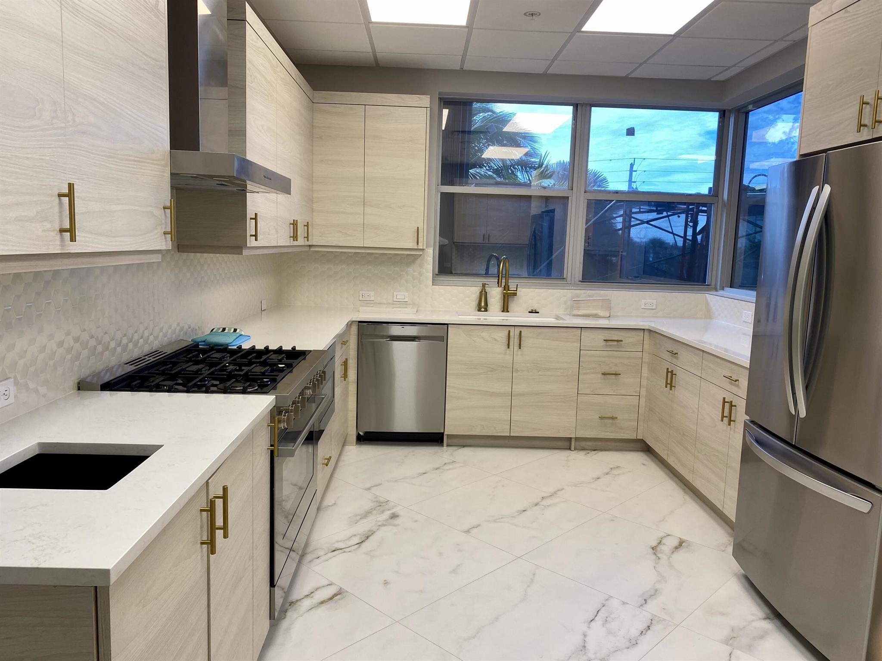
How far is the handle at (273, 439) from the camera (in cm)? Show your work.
Opposite edges: (274, 416), (274, 456)
Actual span ≈ 13.0 cm
Span in pixels = 456 - 416 = 40 px
Focal length ≈ 660 px
Distance = focal length · actual span / span in pixels = 660 · 13.0 / 40 = 214.5 cm
